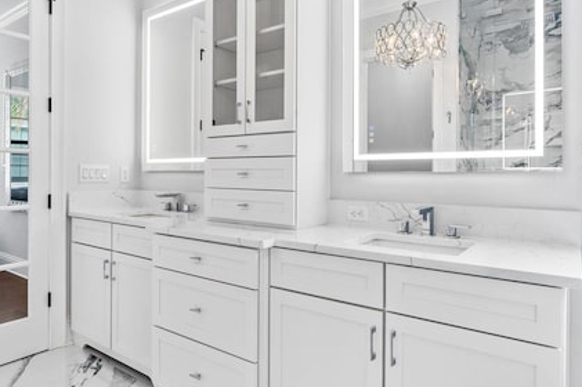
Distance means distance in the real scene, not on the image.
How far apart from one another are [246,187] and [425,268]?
1020mm

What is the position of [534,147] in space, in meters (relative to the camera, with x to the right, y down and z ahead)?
(0.94, -0.18, 1.66)

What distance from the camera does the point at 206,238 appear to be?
1.78m

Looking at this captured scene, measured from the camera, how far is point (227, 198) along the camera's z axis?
7.04 ft

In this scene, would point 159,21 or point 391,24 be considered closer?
point 391,24

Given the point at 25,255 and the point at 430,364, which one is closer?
the point at 430,364

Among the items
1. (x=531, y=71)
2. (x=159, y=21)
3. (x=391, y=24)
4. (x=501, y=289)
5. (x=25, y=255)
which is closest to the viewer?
(x=501, y=289)

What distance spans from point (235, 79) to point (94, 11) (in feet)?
4.75

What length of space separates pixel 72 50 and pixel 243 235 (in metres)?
1.94

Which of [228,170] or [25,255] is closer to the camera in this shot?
[228,170]

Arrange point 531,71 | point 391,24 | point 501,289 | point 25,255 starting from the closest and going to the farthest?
point 501,289 < point 531,71 < point 391,24 < point 25,255

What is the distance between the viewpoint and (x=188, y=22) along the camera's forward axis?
2828 mm

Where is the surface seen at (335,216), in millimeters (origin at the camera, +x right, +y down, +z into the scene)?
(220, 111, 2134)

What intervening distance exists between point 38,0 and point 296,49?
179cm

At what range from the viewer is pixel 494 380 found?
4.04 feet

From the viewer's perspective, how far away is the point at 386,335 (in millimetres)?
1398

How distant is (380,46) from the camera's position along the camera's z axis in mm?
2015

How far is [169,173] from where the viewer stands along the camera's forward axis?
2953 millimetres

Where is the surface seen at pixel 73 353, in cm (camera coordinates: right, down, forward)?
(-135, 98, 261)

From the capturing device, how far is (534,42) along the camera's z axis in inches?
64.4

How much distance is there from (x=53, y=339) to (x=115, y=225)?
3.10 ft

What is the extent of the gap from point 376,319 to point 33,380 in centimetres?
196

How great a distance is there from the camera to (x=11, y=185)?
2467 mm
